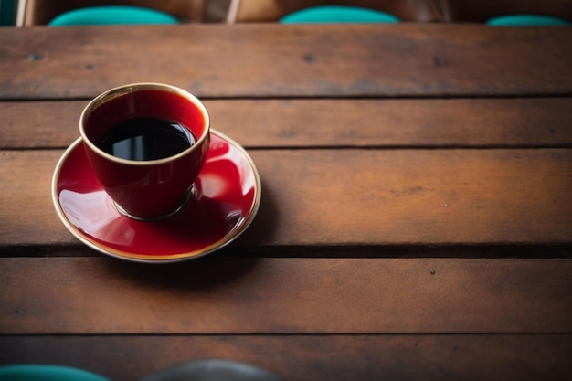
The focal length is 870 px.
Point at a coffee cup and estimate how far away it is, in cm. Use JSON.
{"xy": [145, 147], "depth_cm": 59.8}
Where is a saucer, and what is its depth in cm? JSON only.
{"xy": [169, 234], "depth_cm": 59.8}
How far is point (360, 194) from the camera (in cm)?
65.4
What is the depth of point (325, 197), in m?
0.650
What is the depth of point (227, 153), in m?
0.658
